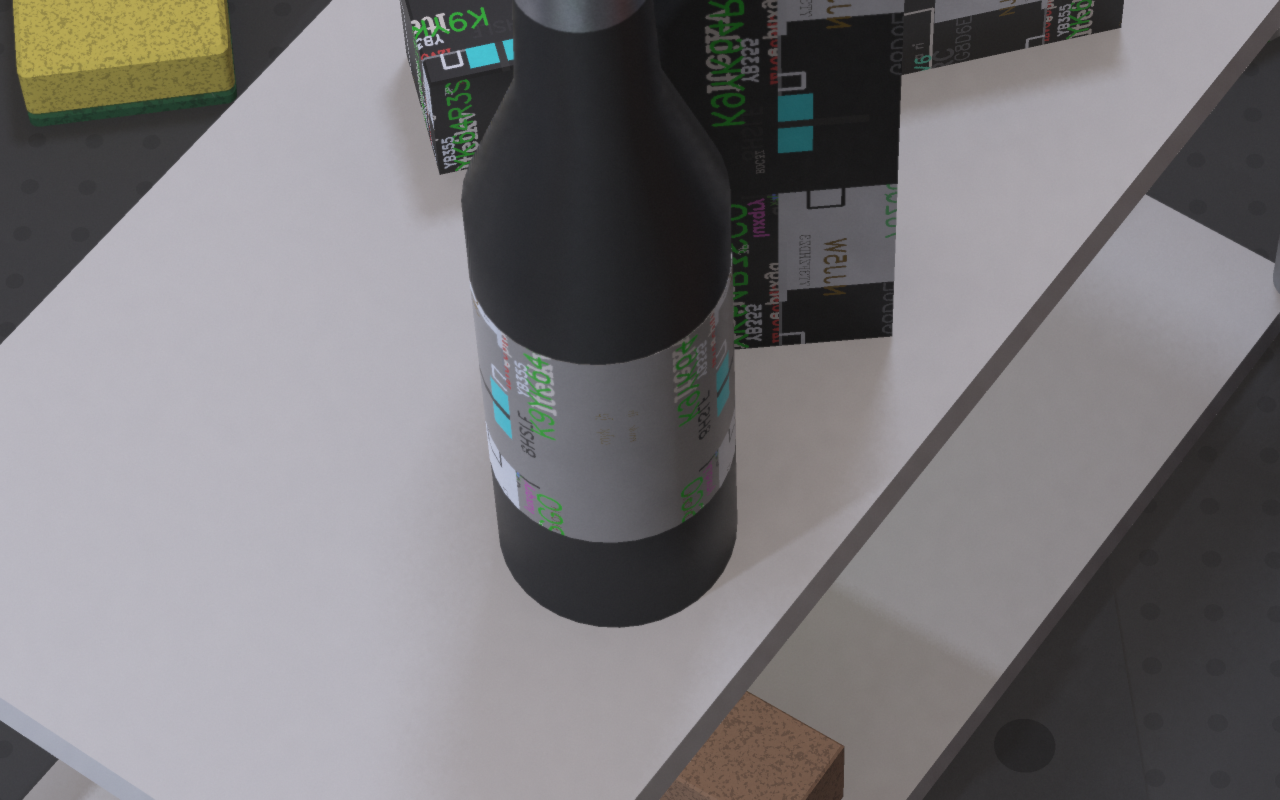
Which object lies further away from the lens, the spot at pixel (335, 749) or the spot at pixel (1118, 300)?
The spot at pixel (1118, 300)
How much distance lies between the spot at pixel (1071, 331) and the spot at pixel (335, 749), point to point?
Roughly 377 mm
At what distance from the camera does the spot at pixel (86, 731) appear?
Roughly 989 mm
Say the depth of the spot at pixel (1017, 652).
Roughly 1214 mm
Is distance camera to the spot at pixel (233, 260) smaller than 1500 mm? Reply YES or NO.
YES
